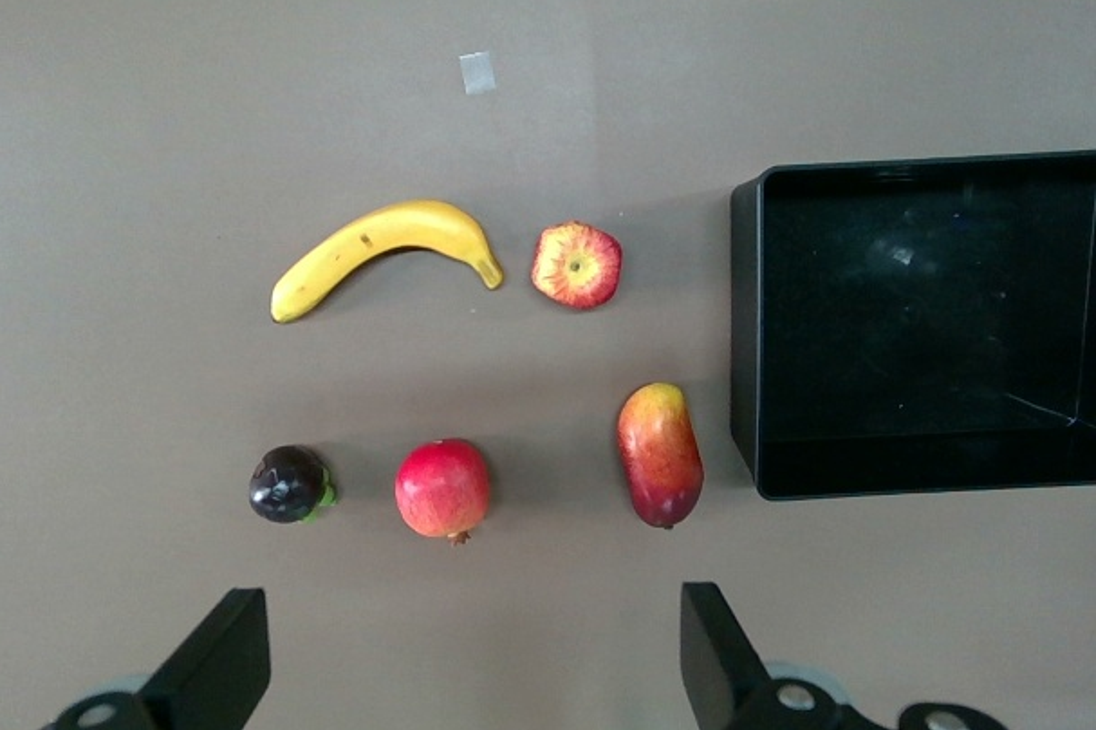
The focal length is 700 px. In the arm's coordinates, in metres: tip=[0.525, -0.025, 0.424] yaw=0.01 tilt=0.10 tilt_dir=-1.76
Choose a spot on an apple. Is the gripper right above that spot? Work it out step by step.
Apple: pixel (575, 264)
Spot straight below the gripper: (521, 313)
Offset right in the picture ≈ 0.042 m
Offset up in the picture ≈ 0.046 m
Picture right, in the arm's axes = (cos(yaw), sin(yaw)) = (cos(0.01), sin(0.01)) = (1.000, 0.010)
Picture up, in the arm's axes = (-sin(yaw), cos(yaw)) = (-0.010, 1.000)
Move = offset right * picture right + offset up * picture up = 0.042 * (1.000, 0.010) + 0.046 * (-0.010, 1.000) = (0.042, 0.046) m
Goal = tip + move = (0.525, -0.025) + (0.042, 0.046) = (0.567, 0.021) m
Distance to move = sqrt(0.042^2 + 0.046^2) = 0.062 m
Lined up (within 0.02 m)? 0.062 >= 0.02, so no
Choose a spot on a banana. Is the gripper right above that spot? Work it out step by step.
Banana: pixel (385, 239)
Spot straight below the gripper: (521, 313)
Offset right in the picture ≈ -0.103 m
Offset up in the picture ≈ 0.066 m
Picture right, in the arm's axes = (cos(yaw), sin(yaw)) = (cos(0.01), sin(0.01)) = (1.000, 0.010)
Picture up, in the arm's axes = (-sin(yaw), cos(yaw)) = (-0.010, 1.000)
Move = offset right * picture right + offset up * picture up = -0.103 * (1.000, 0.010) + 0.066 * (-0.010, 1.000) = (-0.104, 0.065) m
Goal = tip + move = (0.525, -0.025) + (-0.104, 0.065) = (0.421, 0.040) m
Distance to move = sqrt((-0.104)^2 + 0.065^2) = 0.123 m
Lined up (within 0.02 m)? 0.123 >= 0.02, so no
